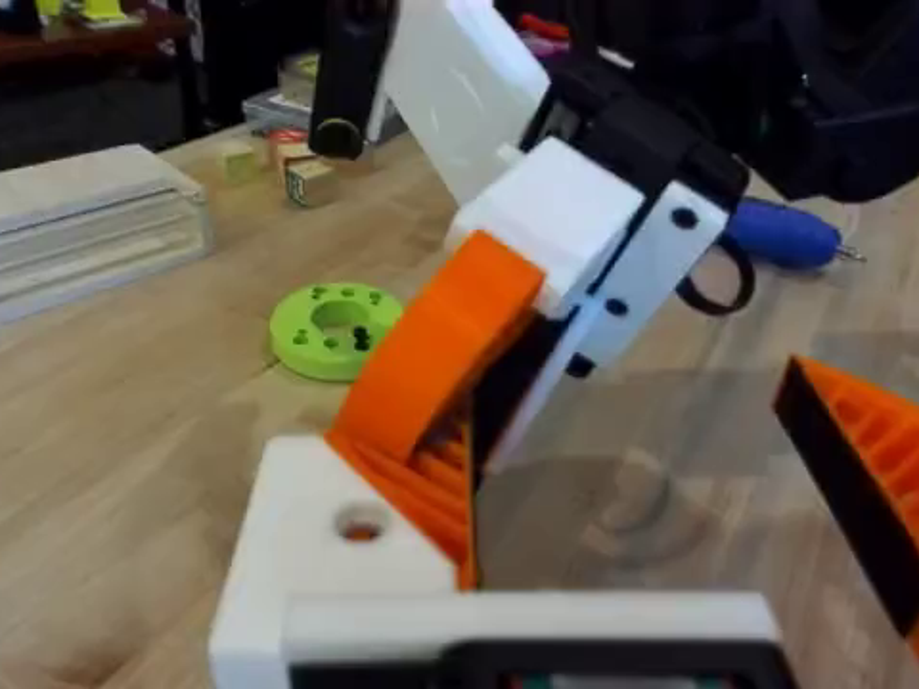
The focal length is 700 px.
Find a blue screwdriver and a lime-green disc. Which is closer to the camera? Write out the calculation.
Blue screwdriver: at (787, 238), depth ~ 56.7 cm
Lime-green disc: at (332, 322), depth ~ 47.0 cm
Comparison: 47.0 < 56.7
Closer: lime-green disc
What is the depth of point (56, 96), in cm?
301.0
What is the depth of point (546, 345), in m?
0.199
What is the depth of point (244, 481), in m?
0.362
